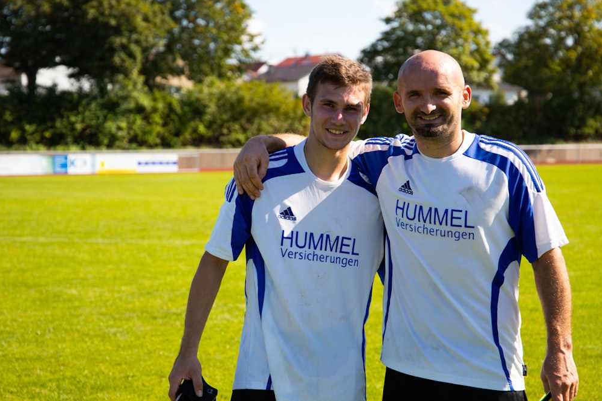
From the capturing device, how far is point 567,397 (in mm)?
2471

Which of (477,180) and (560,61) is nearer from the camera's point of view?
(477,180)

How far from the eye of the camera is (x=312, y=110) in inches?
113

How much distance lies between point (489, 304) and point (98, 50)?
123 ft

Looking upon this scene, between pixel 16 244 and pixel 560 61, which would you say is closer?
pixel 16 244

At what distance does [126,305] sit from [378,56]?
42.9 meters

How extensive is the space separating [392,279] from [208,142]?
131 feet

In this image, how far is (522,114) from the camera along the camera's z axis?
4675 centimetres

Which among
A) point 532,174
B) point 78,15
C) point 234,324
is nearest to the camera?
point 532,174

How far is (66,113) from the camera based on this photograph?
1470 inches

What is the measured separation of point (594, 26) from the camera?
4687 cm

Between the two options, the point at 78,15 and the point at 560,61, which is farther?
the point at 560,61

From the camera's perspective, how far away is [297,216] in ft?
9.23

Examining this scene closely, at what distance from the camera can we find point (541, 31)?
48587 mm

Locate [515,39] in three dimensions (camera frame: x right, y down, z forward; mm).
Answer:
(18730, -14041, 53368)

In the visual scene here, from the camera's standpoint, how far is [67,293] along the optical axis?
26.0 feet

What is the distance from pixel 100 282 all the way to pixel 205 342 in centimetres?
306

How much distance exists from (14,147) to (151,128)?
814cm

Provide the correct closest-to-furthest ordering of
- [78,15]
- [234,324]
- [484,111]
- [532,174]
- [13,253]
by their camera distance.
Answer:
1. [532,174]
2. [234,324]
3. [13,253]
4. [78,15]
5. [484,111]

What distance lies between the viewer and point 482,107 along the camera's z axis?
152 ft

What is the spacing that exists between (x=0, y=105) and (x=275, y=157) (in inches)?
1493

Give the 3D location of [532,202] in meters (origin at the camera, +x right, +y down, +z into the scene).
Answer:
(0.96, 0.01, 2.54)

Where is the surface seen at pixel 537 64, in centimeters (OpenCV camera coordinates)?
(1880, -1086, 4878)
